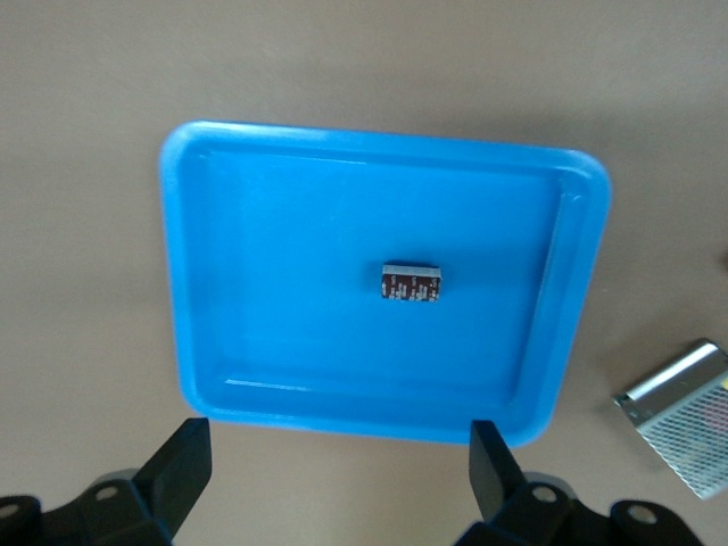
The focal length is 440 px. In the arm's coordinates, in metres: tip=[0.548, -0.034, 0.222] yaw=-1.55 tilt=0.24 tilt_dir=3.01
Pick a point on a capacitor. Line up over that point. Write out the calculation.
Capacitor: pixel (411, 284)
Going straight down, the gripper lands at: (364, 267)
Offset right in the image: about 0.038 m
Offset up in the image: about -0.006 m
Image right, in the arm's axes = (cos(yaw), sin(yaw)) = (cos(-1.55), sin(-1.55)) = (0.021, -1.000)
Image up, in the arm's axes = (-sin(yaw), cos(yaw)) = (1.000, 0.021)
Move = offset right * image right + offset up * image up = 0.038 * (0.021, -1.000) + (-0.006) * (1.000, 0.021) = (-0.005, -0.038) m
New position = tip + move = (0.548, -0.034) + (-0.005, -0.038) = (0.543, -0.072) m
Distance to move = sqrt((-0.005)^2 + (-0.038)^2) = 0.038 m
Lined up before moving (within 0.02 m)? 0.038 >= 0.02, so no
